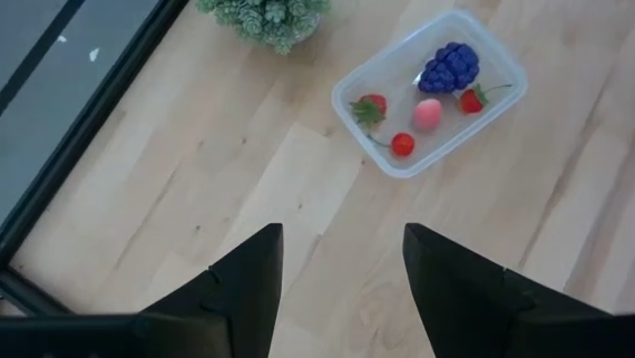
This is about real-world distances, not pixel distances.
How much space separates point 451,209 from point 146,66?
40.2 centimetres

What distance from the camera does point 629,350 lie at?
0.039 m

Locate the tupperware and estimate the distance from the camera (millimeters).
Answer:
(432, 92), 388 millimeters

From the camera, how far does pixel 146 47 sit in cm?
44.1

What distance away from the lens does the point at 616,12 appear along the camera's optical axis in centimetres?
41.6

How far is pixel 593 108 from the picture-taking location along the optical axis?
1.291 ft

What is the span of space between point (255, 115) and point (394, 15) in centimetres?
20.8

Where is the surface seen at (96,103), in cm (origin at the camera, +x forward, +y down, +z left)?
(42.6, -9.1, 26.6)

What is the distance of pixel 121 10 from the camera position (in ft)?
4.850

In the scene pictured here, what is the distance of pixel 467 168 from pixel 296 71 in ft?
0.735

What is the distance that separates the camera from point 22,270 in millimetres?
407

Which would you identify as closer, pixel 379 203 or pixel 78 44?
pixel 379 203

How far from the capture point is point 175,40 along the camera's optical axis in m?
0.452

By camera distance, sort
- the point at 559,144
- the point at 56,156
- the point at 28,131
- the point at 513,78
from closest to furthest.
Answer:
the point at 513,78
the point at 559,144
the point at 56,156
the point at 28,131

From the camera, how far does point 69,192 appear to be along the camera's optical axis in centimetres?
42.2

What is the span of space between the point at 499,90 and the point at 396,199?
160mm

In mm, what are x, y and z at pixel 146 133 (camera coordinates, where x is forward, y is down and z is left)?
(430, -55, 206)

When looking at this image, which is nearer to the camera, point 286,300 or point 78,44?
point 286,300
